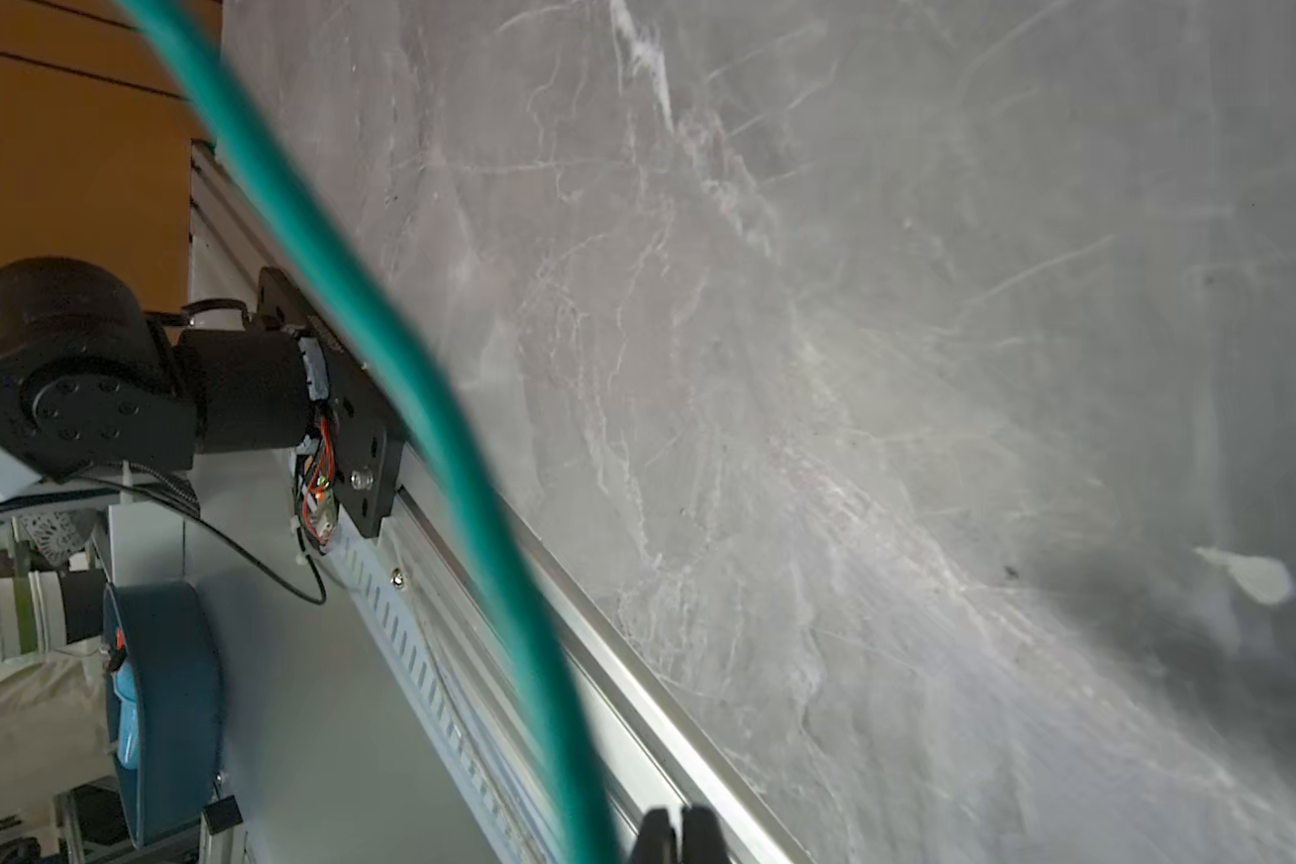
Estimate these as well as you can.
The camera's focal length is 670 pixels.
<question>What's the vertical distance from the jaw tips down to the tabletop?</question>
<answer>~8.6 centimeters</answer>
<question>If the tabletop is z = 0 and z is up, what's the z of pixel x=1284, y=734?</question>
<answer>~0.0 centimeters</answer>
